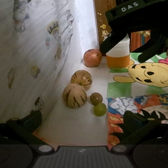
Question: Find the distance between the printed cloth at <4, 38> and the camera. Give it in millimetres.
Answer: 110 mm

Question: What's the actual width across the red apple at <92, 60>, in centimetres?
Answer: 6.3 cm

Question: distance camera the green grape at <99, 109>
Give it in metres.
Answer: 0.238 m

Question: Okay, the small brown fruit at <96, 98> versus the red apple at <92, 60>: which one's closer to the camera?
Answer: The small brown fruit

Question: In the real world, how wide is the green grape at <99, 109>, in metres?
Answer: 0.029 m

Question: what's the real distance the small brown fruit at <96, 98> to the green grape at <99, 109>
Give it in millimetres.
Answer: 30 mm

